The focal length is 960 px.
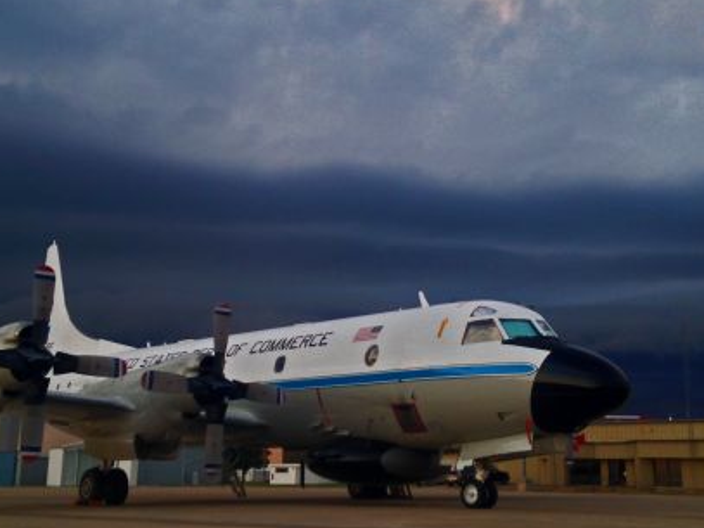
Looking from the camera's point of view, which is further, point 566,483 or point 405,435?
point 566,483

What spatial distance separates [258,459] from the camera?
29.5 meters

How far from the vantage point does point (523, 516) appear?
62.3ft

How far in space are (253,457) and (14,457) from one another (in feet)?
174

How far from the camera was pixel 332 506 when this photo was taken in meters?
24.4

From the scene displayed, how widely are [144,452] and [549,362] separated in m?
11.1

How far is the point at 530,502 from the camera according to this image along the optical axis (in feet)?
87.0

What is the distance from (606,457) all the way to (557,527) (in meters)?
47.9

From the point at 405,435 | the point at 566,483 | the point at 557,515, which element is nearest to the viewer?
the point at 557,515

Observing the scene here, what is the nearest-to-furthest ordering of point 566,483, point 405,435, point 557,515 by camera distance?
point 557,515 → point 405,435 → point 566,483

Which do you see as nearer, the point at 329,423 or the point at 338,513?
the point at 338,513

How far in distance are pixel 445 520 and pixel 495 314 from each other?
592 centimetres

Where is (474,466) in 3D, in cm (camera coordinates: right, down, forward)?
(287, 473, 2242)

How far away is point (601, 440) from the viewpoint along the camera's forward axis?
6220cm

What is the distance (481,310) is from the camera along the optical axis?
2250cm

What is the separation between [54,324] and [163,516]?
22556 mm

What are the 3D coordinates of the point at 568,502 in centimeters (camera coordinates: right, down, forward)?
(614, 679, 2724)

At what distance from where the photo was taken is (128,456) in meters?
25.0

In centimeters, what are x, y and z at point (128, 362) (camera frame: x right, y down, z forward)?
(-744, 330, 3211)

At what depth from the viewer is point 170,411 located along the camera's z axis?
80.1 ft

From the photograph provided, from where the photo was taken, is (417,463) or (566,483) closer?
(417,463)

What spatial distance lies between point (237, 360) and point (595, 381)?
12163 mm

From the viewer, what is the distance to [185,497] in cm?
3446
